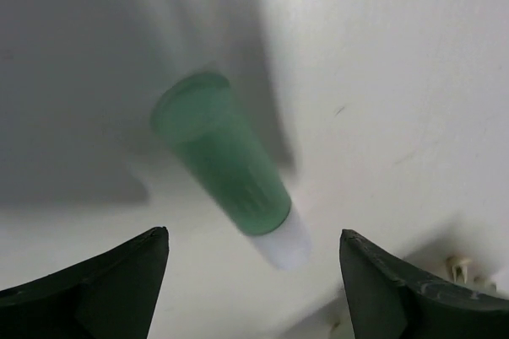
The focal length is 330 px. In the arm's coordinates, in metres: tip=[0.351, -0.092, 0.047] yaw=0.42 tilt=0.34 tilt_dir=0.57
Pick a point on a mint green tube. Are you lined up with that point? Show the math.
Mint green tube: at (226, 166)
Spot straight below the gripper: (244, 217)
Gap right in the image ≈ -0.004 m
Gap up in the image ≈ 0.028 m
Image right, in the arm's axes = (cos(yaw), sin(yaw)) = (cos(0.42), sin(0.42)) = (0.913, 0.408)
Image up, in the arm's axes = (-sin(yaw), cos(yaw)) = (-0.408, 0.913)
Move = gap right · image right + gap up · image up = -0.004 · (0.913, 0.408) + 0.028 · (-0.408, 0.913) = (-0.015, 0.024) m
New position = tip + move = (0.351, -0.092) + (-0.015, 0.024) = (0.336, -0.068) m
Length of the move = √((-0.015)² + 0.024²) = 0.028 m
Lined up (within 0.02 m)? 0.028 ≥ 0.02, so no
